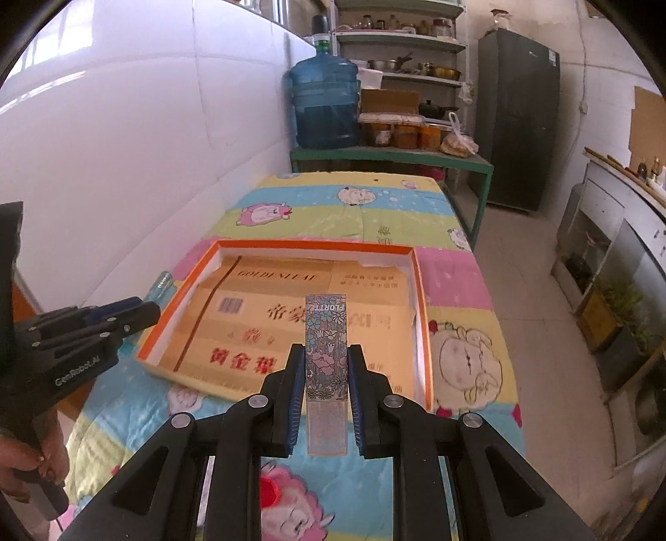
Prompt: Can you measure the orange-rimmed box at column 316, row 244 to the slim grey floral-patterned pack at column 327, row 337?
Response: 25.6 cm

Prompt: Let me know the depth of point column 199, row 322.
Response: 28.9 cm

Prompt: In this image, is the orange-rimmed box at column 316, row 244 over 50 cm away from the camera?
Response: no

Prompt: How much distance lies between point column 465, row 95 and point column 264, row 410, point to point?
Response: 209.4 cm

Prompt: Which one is closer to the lens, point column 272, row 246 or point column 321, row 353, in this image?
Response: point column 321, row 353

Prompt: camera to point column 465, row 95 distance pls
Response: 126.9 cm

Prompt: So how far away from us is the slim grey floral-patterned pack at column 327, row 337 in this picture?
Response: 11.6 cm

